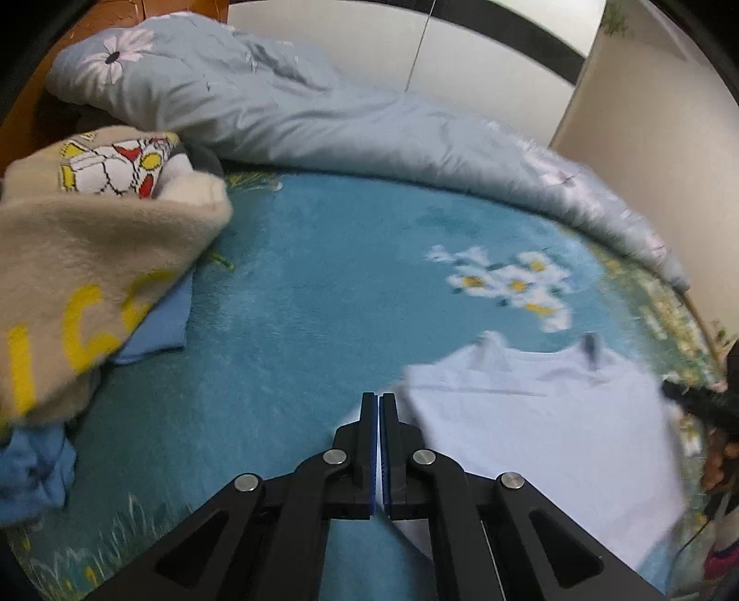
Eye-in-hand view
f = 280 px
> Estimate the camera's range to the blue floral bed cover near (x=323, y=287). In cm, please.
Roughly 23.5 centimeters from the viewpoint.
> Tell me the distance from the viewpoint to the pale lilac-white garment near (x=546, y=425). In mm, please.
183 millimeters, roughly.
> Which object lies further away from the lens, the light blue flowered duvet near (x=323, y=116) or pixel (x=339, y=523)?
The light blue flowered duvet near (x=323, y=116) is the more distant one.
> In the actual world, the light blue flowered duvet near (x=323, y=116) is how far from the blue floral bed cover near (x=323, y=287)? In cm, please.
I'd say 32.2 centimeters.
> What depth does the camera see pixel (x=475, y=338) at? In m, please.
Its depth is about 0.238 meters.
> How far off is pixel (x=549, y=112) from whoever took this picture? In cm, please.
I'd estimate 116.7 centimeters.
